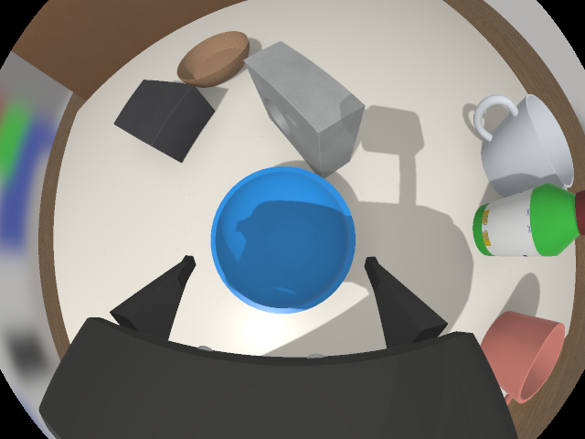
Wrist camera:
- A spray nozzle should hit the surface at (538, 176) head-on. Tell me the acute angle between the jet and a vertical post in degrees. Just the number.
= 86
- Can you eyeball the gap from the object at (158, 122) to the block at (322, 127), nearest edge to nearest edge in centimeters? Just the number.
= 7.3
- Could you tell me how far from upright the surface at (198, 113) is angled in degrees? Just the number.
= 0
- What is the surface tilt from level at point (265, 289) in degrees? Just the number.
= 49
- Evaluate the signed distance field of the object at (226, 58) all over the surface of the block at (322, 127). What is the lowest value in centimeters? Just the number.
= 8.6
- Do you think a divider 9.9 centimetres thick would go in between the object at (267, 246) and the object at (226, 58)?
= Yes.
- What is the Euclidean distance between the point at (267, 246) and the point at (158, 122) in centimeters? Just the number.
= 16.8
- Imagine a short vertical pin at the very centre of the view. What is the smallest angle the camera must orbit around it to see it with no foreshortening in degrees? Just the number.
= 79
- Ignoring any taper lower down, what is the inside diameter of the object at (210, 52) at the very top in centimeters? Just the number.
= 10.6
